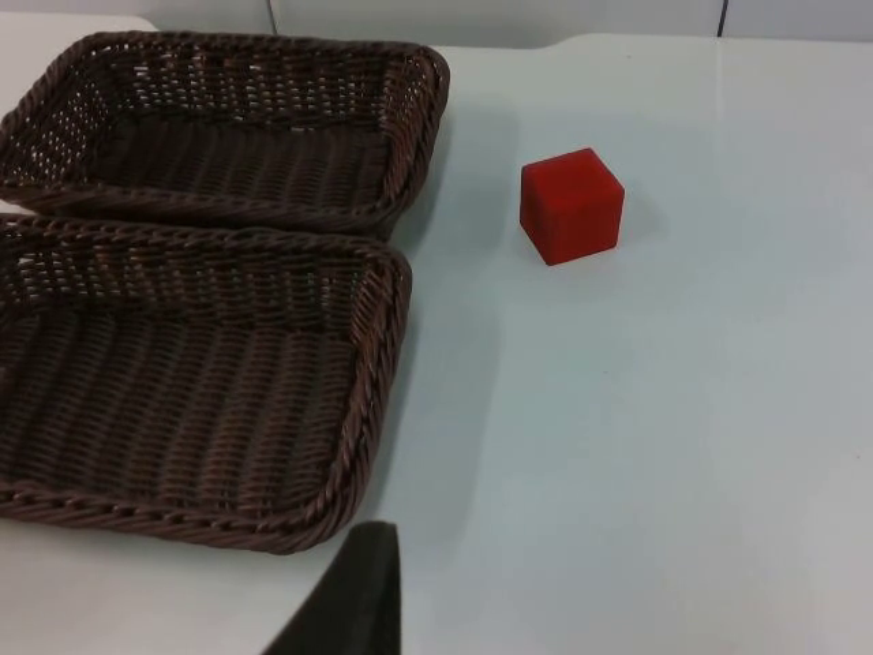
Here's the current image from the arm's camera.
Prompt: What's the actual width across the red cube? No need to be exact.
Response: 7cm

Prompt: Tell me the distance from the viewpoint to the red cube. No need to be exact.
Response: 51cm

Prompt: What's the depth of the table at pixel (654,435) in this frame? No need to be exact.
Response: 45cm

